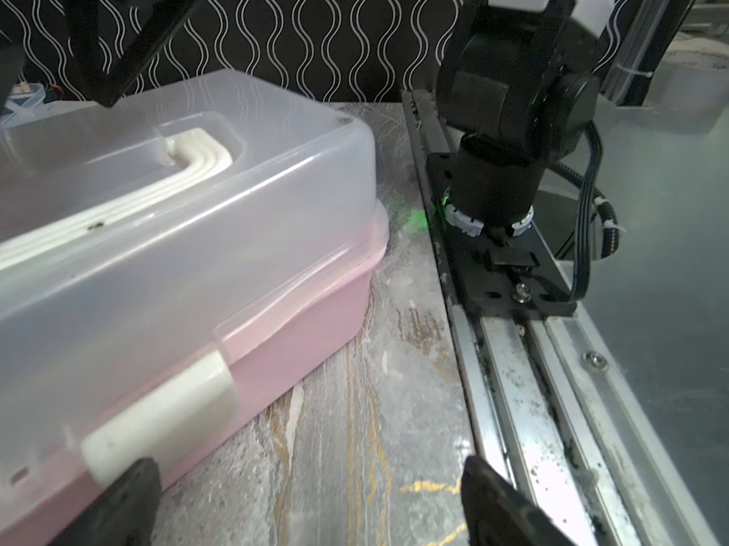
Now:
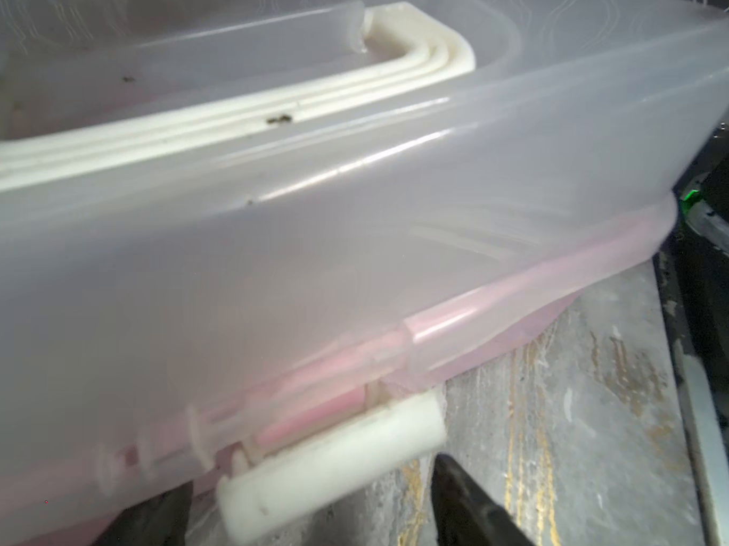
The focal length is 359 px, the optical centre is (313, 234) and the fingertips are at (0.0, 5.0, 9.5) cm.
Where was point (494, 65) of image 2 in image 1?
[234, 165]
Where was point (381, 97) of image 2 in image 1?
[163, 198]
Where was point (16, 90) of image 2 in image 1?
out of view
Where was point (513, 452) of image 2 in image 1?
[350, 408]
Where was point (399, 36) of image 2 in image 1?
[187, 154]
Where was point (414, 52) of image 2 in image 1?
[194, 163]
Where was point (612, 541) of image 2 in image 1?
[415, 440]
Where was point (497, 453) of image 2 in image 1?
[339, 412]
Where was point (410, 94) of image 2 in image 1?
[181, 193]
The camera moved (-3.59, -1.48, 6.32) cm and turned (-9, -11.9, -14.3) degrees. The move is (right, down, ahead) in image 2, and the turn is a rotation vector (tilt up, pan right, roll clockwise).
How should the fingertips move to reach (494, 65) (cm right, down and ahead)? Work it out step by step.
In image 1: (234, 165)
Lens distortion: small
Corrected for the turn = (234, 165) rotated by (9, 11.9, 14.3) degrees = (334, 98)
Parallax in x = 334 - 494 = -160 px
Pixels from centre = 334 - 313 = 21 px
Depth = (focal length * move right - pixels from centre * move ahead) / parallax = (359 * (-3.59) - 21 * 6.32) / (-160) = (-1288.81 - 132.72) / (-160) = -1421.53 / (-160) = 8.9 cm
Right of the camera ~ 4.5 cm
Down from the camera ~ -3.9 cm
Offset = (right, down, depth) - fingertips = (4.5, -3.9, 8.9) - (0.0, 5.0, 9.5) = (4.5, -8.9, -0.6) cm
Between the fingers? no
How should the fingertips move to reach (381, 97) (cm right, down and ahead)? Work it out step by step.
In image 1: (163, 198)
Lens distortion: small
Corrected for the turn = (163, 198) rotated by (9, 11.9, 14.3) degrees = (260, 117)
Parallax in x = 260 - 381 = -121 px
Pixels from centre = 260 - 313 = -53 px
Depth = (focal length * move right - pixels from centre * move ahead) / parallax = (359 * (-3.59) - (-53) * 6.32) / (-121) = (-1288.81 - (-334.96)) / (-121) = -953.85 / (-121) = 7.9 cm
Right of the camera ~ 1.5 cm
Down from the camera ~ -2.8 cm
Offset = (right, down, depth) - fingertips = (1.5, -2.8, 7.9) - (0.0, 5.0, 9.5) = (1.5, -7.8, -1.6) cm
Between the fingers? no
